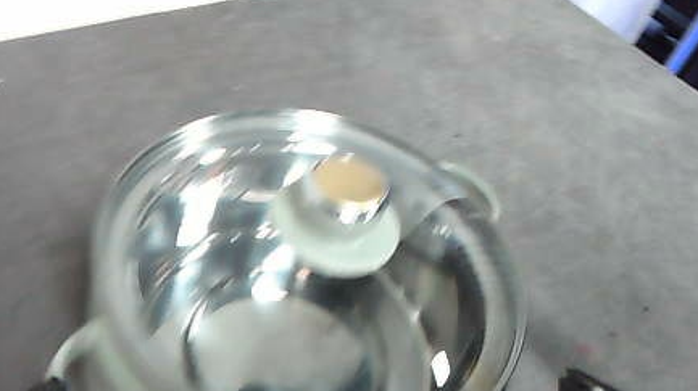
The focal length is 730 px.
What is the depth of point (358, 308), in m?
0.520
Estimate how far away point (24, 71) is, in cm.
67.0
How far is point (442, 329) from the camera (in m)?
0.473
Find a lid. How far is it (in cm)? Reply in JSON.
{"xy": [308, 290], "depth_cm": 52.7}
